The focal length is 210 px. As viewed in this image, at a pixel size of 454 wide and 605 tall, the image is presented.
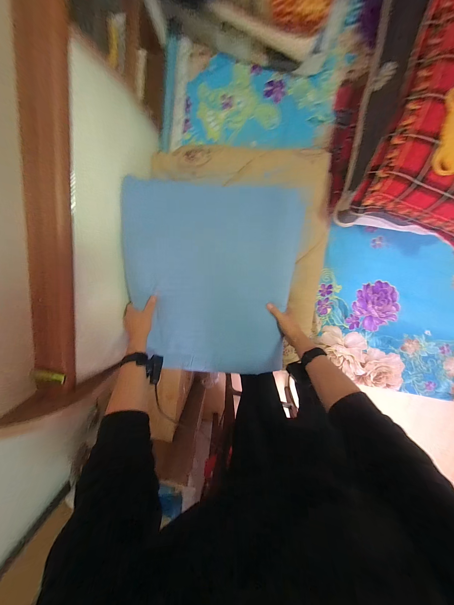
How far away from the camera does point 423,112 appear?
0.43m

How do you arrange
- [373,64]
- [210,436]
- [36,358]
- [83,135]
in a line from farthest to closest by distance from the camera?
1. [210,436]
2. [373,64]
3. [36,358]
4. [83,135]

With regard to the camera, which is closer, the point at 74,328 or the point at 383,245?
the point at 74,328

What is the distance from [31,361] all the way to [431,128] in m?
1.02

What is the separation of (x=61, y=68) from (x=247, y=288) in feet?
1.89

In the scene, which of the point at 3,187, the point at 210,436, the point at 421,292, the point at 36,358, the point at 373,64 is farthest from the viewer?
the point at 210,436

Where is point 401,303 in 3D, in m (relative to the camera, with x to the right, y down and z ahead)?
(0.649, 0.003, 0.792)

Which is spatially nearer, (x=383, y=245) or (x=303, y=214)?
(x=303, y=214)

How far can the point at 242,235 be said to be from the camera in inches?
23.78

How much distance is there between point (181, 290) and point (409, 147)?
2.018 feet

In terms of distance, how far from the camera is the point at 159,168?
23.41 inches

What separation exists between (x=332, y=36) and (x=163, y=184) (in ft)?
1.99

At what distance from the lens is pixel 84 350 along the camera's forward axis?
21.89 inches

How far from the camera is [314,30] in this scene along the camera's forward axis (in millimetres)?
514

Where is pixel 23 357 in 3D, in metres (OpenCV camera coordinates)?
(-0.466, 0.127, 0.487)

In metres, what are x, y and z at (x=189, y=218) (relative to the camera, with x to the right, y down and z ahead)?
(-0.100, -0.223, 0.565)

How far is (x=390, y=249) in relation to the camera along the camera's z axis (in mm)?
742

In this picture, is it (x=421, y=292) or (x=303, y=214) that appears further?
(x=421, y=292)

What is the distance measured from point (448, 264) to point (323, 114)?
65.2 cm

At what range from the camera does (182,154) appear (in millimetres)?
591

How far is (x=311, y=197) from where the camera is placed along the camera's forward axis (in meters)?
0.57

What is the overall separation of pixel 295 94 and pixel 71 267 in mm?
797

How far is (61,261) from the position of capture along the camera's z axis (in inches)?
18.27
